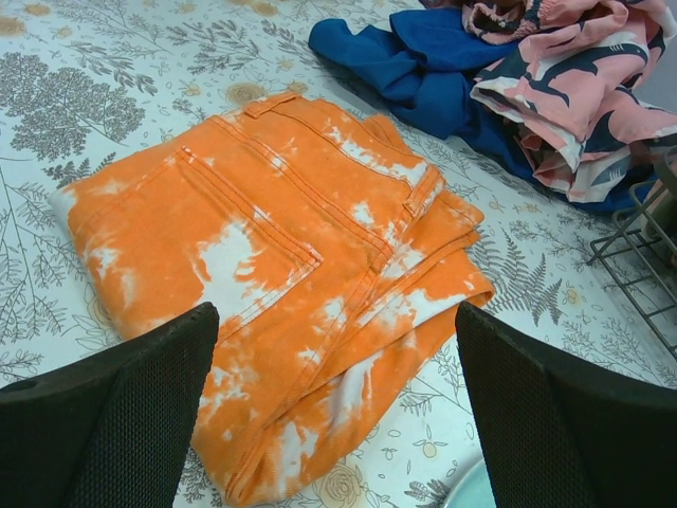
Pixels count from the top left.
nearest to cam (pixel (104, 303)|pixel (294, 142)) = Pixel (104, 303)
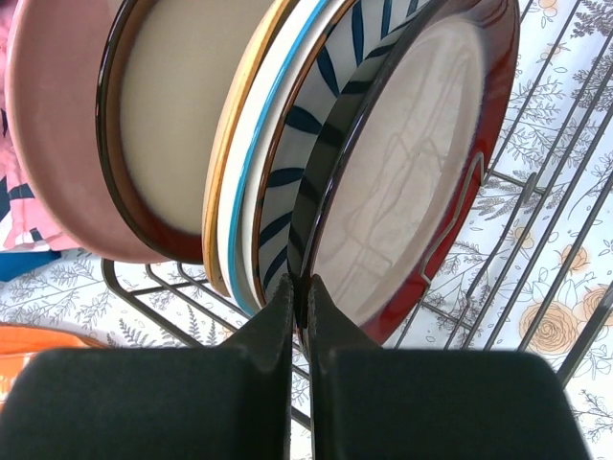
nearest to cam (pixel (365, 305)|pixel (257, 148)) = Pixel (257, 148)
